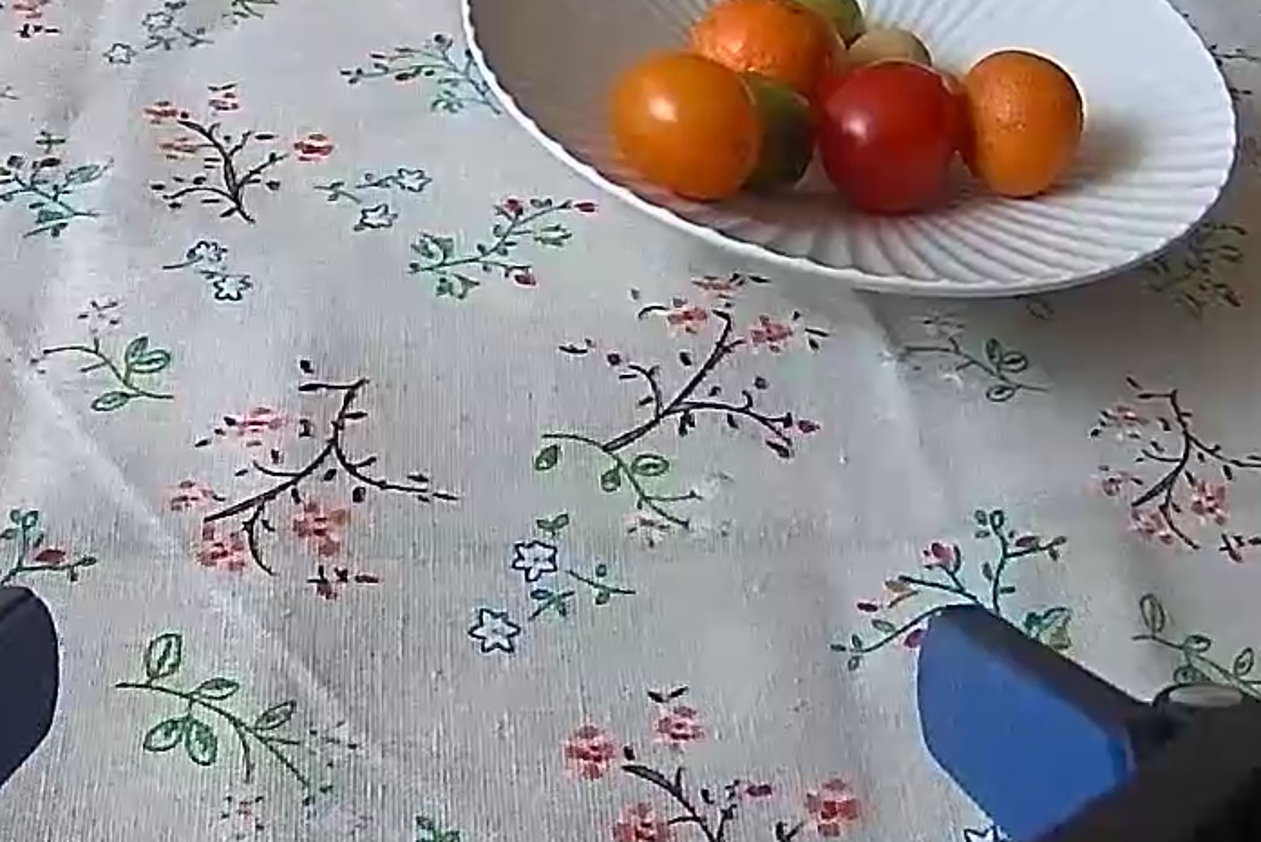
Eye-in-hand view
Does the orange tomato at (686, 125) measure narrower than 2 centimeters? Answer yes or no.
No.
The orange tomato at (686, 125) is fixed in place; which horizontal direction should the red tomato at (887, 116) be shifted to reach it?
Left.
Where the red tomato at (887, 116) currently is, that's where the green lime at (786, 125) should go; what's the move in the camera's left/right, up/down and forward/back directions? Measure in centimetres.
Right 2.5 centimeters, up 0.3 centimeters and forward 0.0 centimeters.
